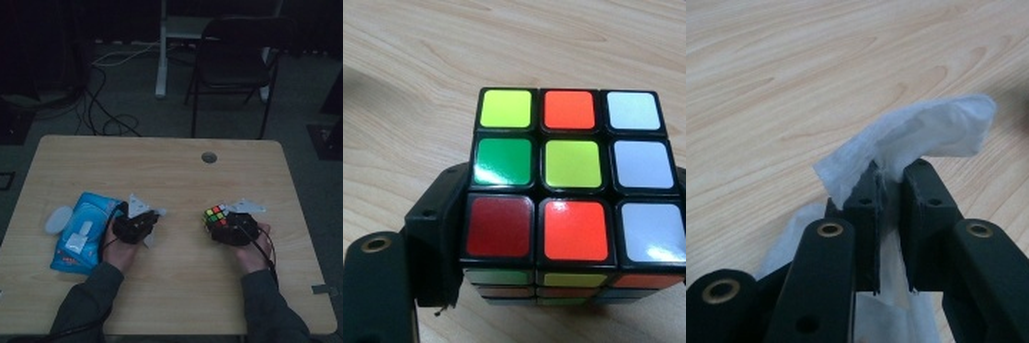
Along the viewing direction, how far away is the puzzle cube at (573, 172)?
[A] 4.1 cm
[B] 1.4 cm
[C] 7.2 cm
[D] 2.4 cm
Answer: [C]
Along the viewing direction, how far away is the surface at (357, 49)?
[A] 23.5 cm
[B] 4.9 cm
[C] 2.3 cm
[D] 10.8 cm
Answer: [A]
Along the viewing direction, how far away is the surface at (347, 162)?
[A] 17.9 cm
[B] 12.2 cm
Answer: [A]
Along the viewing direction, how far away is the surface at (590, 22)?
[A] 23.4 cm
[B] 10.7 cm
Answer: [A]
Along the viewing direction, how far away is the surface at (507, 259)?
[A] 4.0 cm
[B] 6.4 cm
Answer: [B]
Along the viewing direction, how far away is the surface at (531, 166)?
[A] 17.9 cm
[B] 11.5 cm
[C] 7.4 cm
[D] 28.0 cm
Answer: [C]
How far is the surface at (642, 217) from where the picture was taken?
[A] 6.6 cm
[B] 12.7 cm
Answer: [A]
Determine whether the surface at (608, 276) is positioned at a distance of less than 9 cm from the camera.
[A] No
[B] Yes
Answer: [B]
